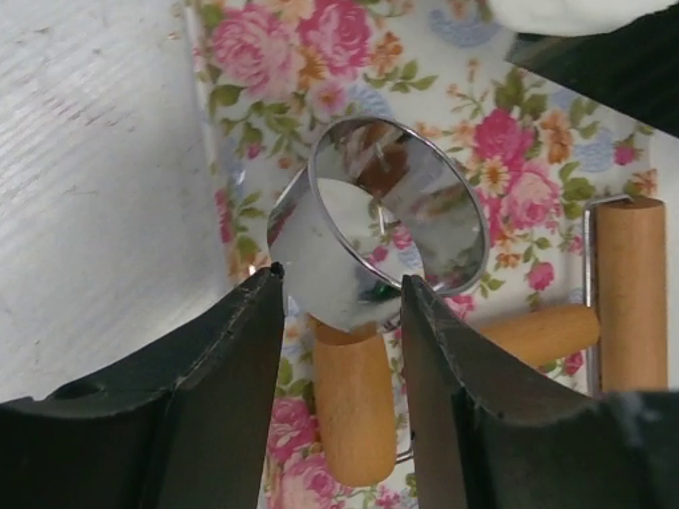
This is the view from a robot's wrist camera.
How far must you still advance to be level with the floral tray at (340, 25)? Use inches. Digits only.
4.6
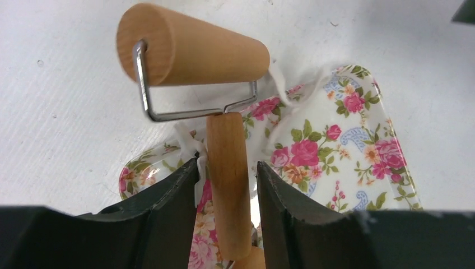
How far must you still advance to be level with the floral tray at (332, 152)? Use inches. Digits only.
1.6
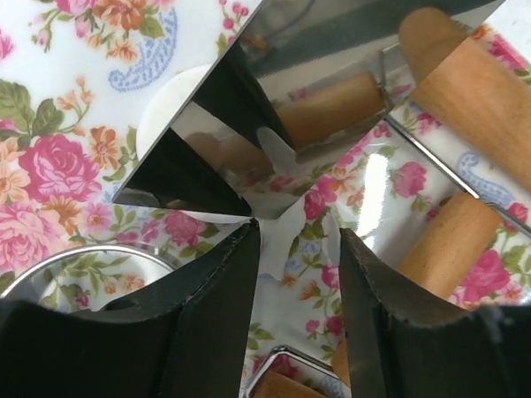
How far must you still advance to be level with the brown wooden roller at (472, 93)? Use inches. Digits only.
1.4
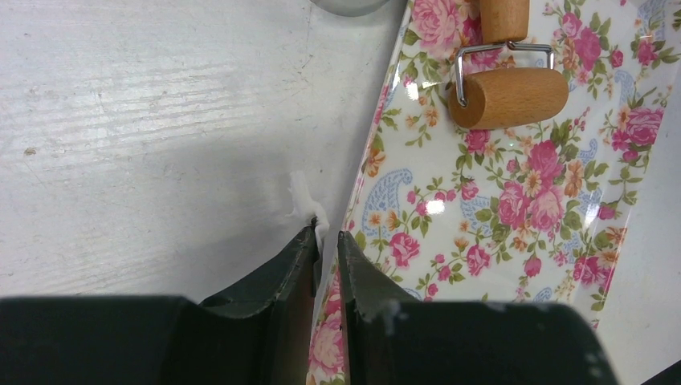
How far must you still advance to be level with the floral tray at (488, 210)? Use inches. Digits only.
1.8
